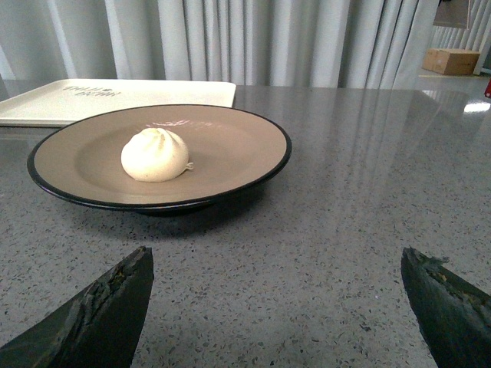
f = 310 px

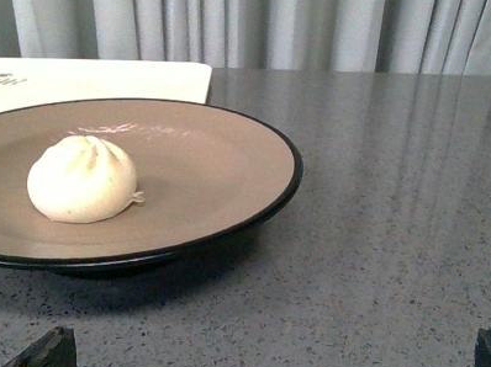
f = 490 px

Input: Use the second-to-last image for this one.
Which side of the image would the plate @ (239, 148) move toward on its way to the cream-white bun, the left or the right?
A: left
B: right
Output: A
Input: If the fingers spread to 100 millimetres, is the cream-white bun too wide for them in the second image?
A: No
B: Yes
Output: A
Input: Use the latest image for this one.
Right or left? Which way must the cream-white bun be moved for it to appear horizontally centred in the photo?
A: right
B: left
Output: A
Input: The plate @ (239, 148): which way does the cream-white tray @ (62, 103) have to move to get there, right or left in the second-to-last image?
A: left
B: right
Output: B
